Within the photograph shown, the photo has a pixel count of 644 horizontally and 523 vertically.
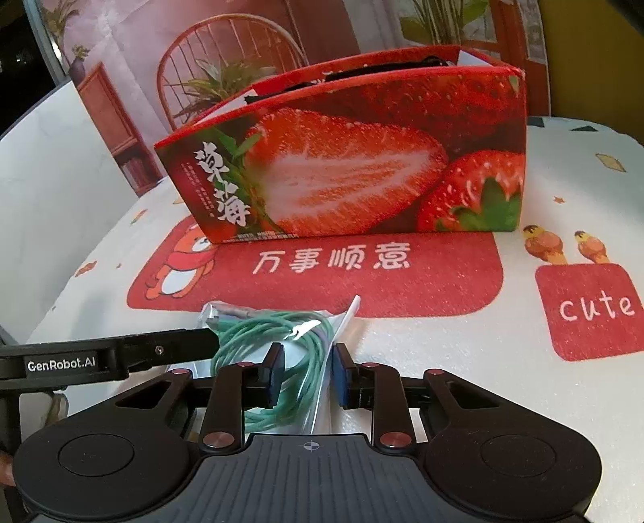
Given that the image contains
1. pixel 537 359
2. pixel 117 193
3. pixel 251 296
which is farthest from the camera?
pixel 117 193

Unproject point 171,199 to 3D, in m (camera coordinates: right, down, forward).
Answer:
(-0.255, -0.146, 0.491)

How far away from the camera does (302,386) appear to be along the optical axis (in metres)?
0.14

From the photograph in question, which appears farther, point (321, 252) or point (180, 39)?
point (180, 39)

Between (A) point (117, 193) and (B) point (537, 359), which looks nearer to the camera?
(B) point (537, 359)

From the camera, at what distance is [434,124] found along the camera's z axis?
0.528 ft

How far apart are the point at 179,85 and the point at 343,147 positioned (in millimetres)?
679

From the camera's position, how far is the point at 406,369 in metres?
0.16

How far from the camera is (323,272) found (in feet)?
0.77

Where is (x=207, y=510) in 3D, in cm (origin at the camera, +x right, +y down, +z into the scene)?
(-1.7, 3.8, 3.6)

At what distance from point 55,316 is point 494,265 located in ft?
1.93

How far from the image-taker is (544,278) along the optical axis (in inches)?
6.36

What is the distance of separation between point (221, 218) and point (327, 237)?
0.11 metres

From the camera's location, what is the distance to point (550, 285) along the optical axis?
0.16 m

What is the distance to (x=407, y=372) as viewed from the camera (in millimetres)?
157

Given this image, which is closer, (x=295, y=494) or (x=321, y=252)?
(x=295, y=494)

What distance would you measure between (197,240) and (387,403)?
32.3 cm

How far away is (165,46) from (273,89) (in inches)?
17.66

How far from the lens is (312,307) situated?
214mm

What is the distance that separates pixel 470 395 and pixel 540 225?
0.668 feet

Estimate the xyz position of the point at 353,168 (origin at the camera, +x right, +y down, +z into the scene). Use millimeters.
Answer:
(30, -80, 205)

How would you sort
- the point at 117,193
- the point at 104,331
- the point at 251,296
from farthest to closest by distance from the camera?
the point at 117,193 → the point at 104,331 → the point at 251,296

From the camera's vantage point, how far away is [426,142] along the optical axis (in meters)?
0.17
